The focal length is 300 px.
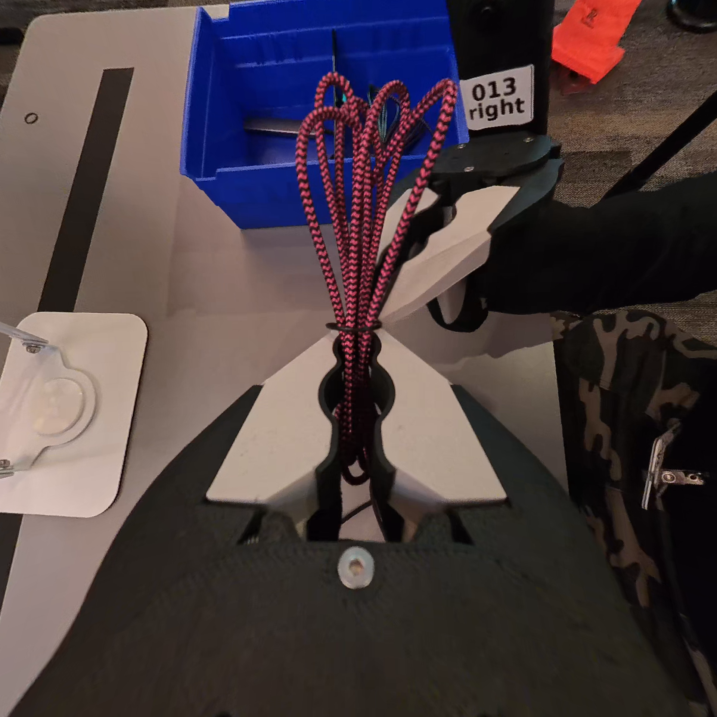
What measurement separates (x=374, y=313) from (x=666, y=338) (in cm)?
44.5

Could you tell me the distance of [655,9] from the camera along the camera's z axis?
131.7 centimetres

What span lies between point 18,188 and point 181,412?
1.338ft

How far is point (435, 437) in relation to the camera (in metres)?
0.077

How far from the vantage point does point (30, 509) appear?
323 millimetres

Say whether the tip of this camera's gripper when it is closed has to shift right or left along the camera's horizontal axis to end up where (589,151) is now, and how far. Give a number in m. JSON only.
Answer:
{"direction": "right", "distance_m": 0.908}

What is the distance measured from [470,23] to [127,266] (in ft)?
1.388

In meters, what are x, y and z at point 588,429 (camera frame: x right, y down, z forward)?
(0.283, 0.088, 0.371)

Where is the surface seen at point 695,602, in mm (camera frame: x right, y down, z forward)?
(304, 220, 271)

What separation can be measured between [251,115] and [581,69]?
4.839 feet

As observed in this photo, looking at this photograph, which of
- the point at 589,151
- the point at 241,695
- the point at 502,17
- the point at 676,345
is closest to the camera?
the point at 241,695

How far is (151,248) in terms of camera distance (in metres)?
0.386

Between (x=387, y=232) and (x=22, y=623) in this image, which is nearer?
(x=387, y=232)

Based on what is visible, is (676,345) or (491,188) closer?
(491,188)

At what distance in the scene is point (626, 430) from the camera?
1.126 feet

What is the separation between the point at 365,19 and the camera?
0.335m

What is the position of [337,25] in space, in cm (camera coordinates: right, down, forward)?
(-2.4, -37.4, 33.9)

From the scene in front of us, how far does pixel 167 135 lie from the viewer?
16.59 inches

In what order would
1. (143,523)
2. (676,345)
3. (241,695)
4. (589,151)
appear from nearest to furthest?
(241,695), (143,523), (676,345), (589,151)

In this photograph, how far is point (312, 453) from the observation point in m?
0.073

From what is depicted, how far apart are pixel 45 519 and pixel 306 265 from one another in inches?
15.70

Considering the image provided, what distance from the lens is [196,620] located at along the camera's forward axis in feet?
0.143

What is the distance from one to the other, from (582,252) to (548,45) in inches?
4.97

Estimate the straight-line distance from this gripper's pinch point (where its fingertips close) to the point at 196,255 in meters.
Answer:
0.328

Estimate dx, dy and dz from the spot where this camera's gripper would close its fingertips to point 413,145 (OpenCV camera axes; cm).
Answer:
(7.2, -26.4, 24.3)

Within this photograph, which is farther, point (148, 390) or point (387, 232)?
point (148, 390)

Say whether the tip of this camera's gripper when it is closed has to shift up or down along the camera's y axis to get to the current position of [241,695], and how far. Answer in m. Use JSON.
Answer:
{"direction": "down", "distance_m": 0.057}
